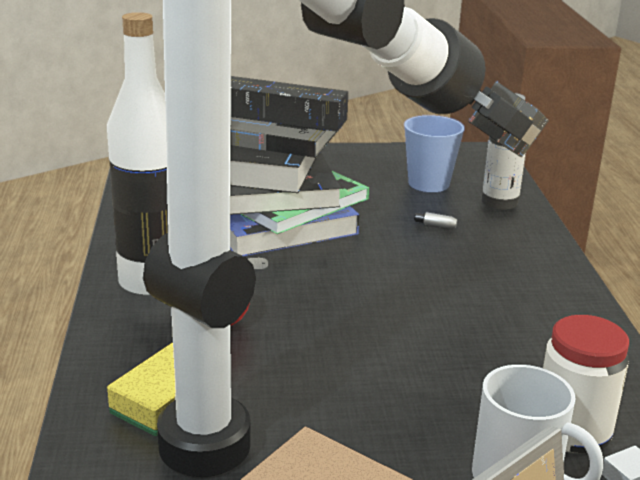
Which is nearest the camera out of the cup located at 431,151 and the mug located at 527,400? mug
how far between the mug located at 527,400 and the spot at pixel 492,57
[meters] Round it. Digits only. 1.8
I want to know how far the jar located at 590,372 is from the cup located at 431,151. [meters] Round it. Digits only. 0.5
Tell me the distance from the viewpoint to the plug located at 436,220. [meters] Round it. Digits only. 1.2
